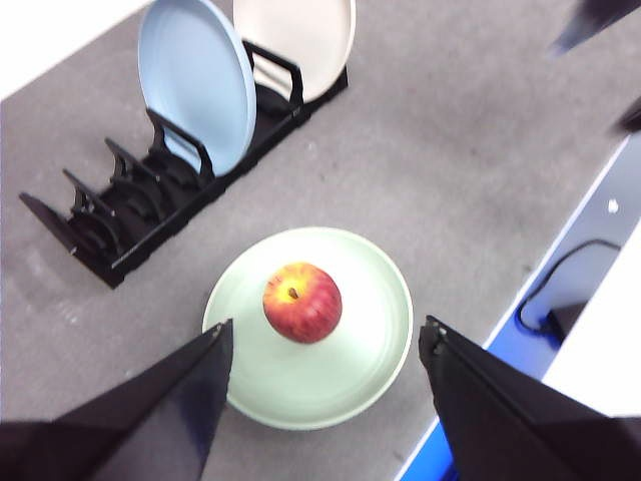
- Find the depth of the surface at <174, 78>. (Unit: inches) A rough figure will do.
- 22 inches
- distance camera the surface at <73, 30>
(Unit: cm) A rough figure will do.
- 76 centimeters
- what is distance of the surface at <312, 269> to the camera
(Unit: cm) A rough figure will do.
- 44 centimeters
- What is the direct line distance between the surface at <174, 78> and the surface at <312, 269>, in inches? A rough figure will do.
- 12 inches
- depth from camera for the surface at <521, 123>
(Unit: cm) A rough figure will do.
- 57 centimeters
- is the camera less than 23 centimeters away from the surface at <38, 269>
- no
